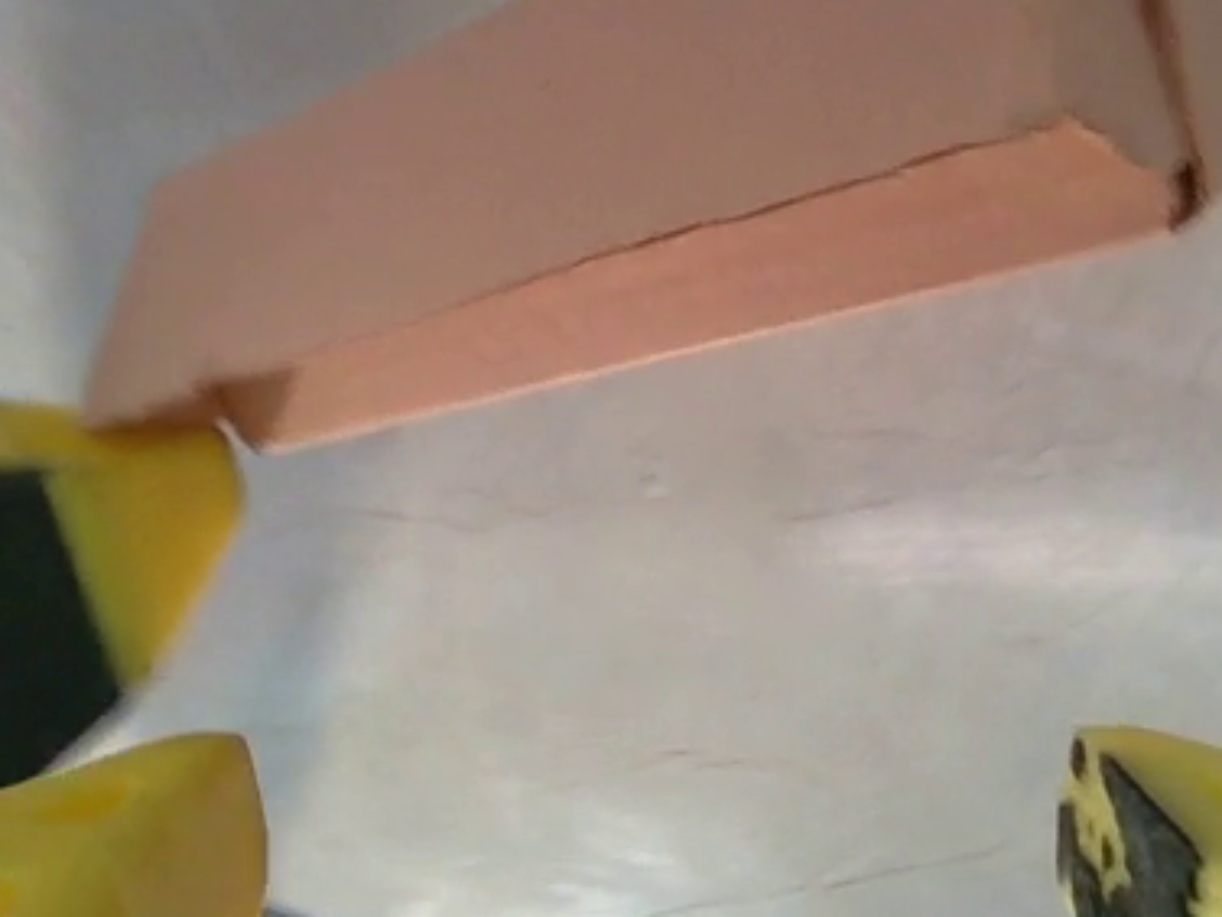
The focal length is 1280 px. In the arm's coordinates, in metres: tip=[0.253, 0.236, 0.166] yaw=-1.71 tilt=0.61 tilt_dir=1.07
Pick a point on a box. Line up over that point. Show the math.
Box: at (684, 86)
Where the gripper would land: (1149, 323)
Offset right in the picture: about -0.023 m
Offset up in the picture: about 0.047 m
Picture right, in the arm's axes = (cos(yaw), sin(yaw)) = (cos(-1.71), sin(-1.71)) = (-0.139, -0.990)
Picture up, in the arm's axes = (-sin(yaw), cos(yaw)) = (0.990, -0.139)
Move = offset right * picture right + offset up * picture up = -0.023 * (-0.139, -0.990) + 0.047 * (0.990, -0.139) = (0.050, 0.016) m
Goal = tip + move = (0.253, 0.236) + (0.050, 0.016) = (0.303, 0.252) m
Length of the move = sqrt(0.050^2 + 0.016^2) = 0.052 m
Lined up to begin with (within 0.02 m)? 0.052 >= 0.02, so no
